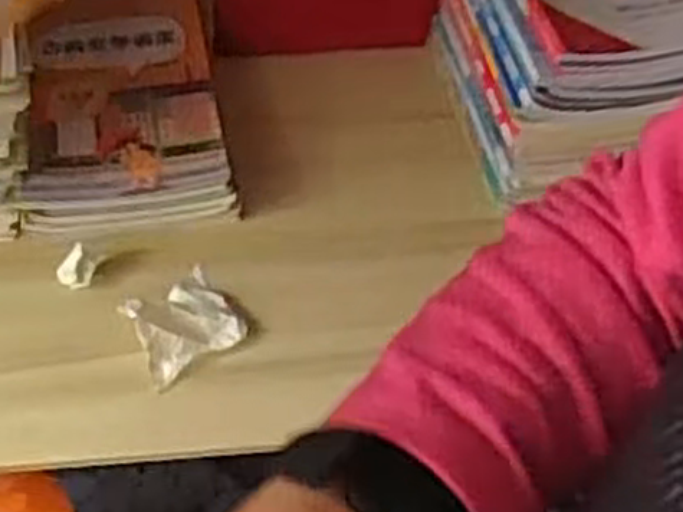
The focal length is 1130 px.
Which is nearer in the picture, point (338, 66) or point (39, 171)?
point (39, 171)

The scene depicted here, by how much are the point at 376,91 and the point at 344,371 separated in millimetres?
399

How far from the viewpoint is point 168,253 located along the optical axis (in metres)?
1.135

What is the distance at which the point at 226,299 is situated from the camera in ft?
3.640

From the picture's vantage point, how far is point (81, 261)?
109.5 cm

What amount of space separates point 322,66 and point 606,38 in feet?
1.291

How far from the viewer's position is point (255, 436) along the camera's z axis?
102.5 centimetres

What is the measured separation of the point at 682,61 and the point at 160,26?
55.4 cm

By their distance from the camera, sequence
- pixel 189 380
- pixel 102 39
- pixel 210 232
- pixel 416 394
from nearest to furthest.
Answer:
pixel 416 394, pixel 189 380, pixel 210 232, pixel 102 39

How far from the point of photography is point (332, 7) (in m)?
1.331

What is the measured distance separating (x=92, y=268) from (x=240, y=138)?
208 mm

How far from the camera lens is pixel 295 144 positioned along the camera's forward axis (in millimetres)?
1201

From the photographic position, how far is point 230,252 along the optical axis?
114.3 centimetres

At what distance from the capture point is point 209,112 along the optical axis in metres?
1.187

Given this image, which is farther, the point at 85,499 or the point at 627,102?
the point at 85,499

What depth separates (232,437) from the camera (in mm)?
1020

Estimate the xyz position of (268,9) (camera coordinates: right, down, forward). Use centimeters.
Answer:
(-8.5, -27.9, 129.7)

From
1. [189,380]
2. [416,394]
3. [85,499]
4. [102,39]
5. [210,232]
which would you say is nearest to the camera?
[416,394]

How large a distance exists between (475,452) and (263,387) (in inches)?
28.98

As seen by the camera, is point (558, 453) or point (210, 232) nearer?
point (558, 453)

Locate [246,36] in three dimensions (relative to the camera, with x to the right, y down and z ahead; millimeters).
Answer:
(-114, -261, 1356)

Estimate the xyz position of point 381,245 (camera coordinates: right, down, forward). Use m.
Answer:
(0.040, -0.010, 1.176)

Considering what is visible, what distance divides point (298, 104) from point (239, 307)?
287 millimetres
